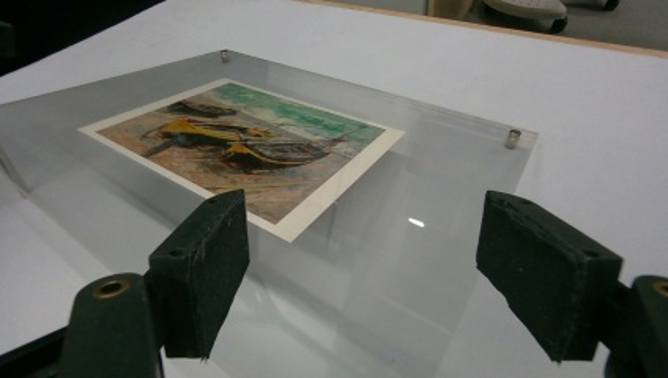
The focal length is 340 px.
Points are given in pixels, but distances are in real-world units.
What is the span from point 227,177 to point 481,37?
1.056 feet

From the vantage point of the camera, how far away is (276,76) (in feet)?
1.15

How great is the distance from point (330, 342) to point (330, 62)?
283mm

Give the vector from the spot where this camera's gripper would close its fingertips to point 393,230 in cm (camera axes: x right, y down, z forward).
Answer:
(2.8, 1.7, 10.0)

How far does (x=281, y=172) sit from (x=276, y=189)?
0.02m

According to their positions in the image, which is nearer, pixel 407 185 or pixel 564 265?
pixel 564 265

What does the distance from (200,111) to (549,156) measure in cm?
25.3

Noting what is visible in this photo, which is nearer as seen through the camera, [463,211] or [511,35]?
[463,211]

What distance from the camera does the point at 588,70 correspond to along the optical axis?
30.5 centimetres

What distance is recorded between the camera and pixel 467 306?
0.579 feet

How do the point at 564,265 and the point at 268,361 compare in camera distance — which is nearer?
the point at 564,265

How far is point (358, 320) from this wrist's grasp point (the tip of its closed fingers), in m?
0.09

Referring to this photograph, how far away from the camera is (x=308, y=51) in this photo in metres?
0.38

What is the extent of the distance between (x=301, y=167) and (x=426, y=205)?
86 mm

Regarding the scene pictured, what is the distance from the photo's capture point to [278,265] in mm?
204

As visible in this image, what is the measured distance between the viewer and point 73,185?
271mm

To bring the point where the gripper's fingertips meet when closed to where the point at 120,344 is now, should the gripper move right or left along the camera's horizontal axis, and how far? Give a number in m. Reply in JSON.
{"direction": "left", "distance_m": 0.040}

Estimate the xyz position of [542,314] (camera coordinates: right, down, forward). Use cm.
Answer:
(4.8, 2.8, 7.7)

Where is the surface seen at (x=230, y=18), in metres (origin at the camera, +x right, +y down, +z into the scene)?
(-0.141, -0.238, 0.471)

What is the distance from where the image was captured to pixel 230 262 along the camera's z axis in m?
0.09

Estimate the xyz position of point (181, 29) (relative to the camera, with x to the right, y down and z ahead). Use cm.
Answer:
(-20.5, -22.0, 46.3)

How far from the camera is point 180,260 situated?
0.06 metres

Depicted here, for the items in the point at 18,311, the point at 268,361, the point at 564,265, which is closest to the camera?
the point at 564,265

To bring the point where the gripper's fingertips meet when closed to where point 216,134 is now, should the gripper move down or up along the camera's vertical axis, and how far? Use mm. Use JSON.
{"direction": "up", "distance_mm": 45}

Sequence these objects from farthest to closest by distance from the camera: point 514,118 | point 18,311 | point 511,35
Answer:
point 511,35
point 514,118
point 18,311

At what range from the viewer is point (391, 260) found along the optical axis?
198 mm

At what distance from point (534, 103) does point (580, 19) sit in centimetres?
172.2
